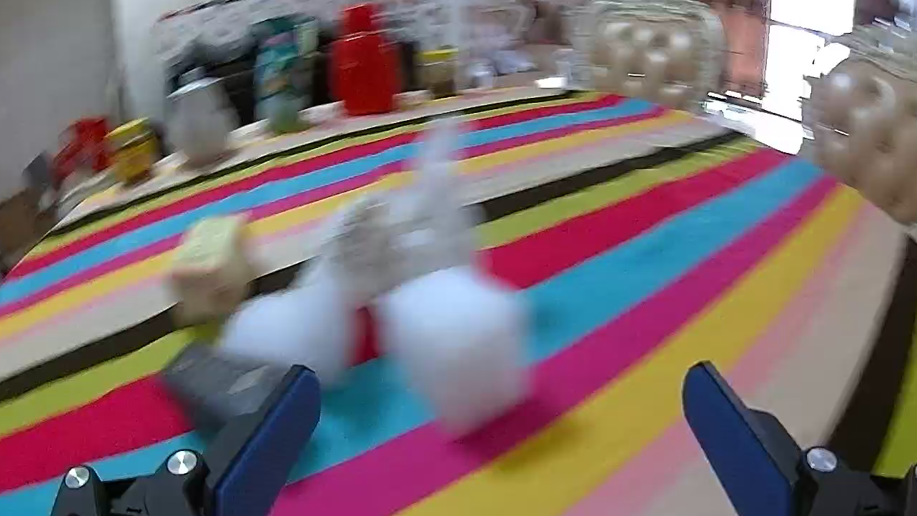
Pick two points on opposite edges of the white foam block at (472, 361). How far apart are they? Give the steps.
Actual span ~ 8.3 cm
Opposite edges: (425, 275), (500, 413)
Span in pixels = sqrt((500 - 425)**2 + (413 - 275)**2) = 157 px
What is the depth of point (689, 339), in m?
0.277
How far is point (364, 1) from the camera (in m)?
2.346
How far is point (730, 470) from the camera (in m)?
0.079
